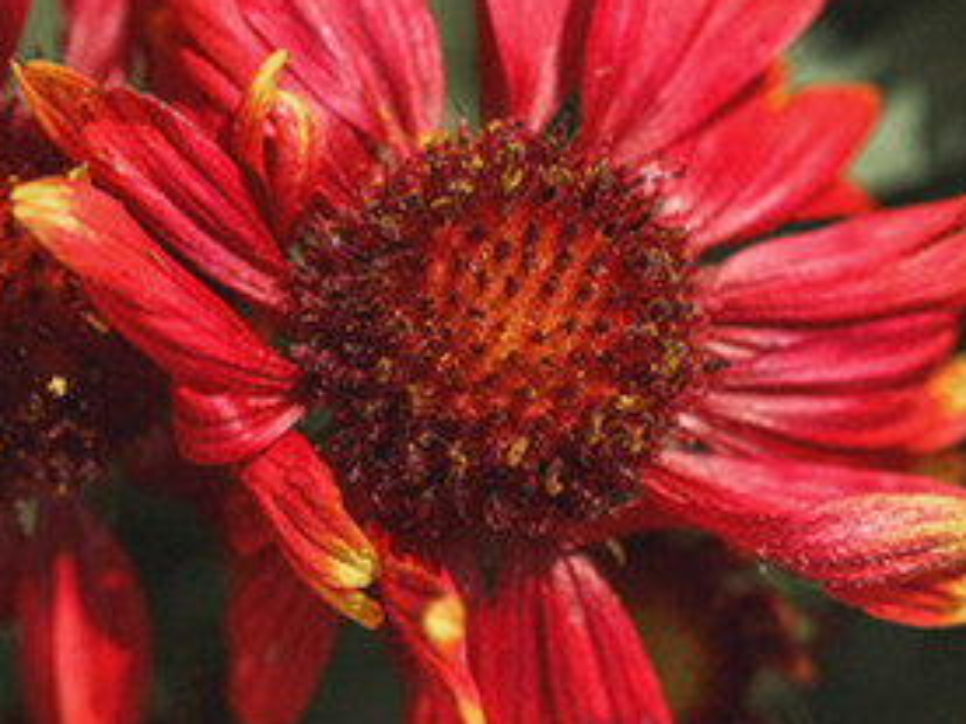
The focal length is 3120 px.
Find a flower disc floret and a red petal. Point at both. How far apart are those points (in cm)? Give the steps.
Flower disc floret: pixel (495, 337), depth: about 18.6 cm
Red petal: pixel (831, 515), depth: about 18.6 cm
Offset across the image: about 2.3 cm
Depth offset = 18.6 - 18.6 = 0.0 cm
Total distance = sqrt(offset across the image^2 + depth offset^2) = sqrt(2.3^2 + 0.0^2) = 2.3 cm
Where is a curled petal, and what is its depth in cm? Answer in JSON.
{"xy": [82, 676], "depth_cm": 19.6}
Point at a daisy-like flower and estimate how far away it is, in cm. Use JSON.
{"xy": [530, 299], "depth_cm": 18.7}
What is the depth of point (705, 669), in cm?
20.5
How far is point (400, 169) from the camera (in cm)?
19.1
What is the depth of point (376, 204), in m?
0.190
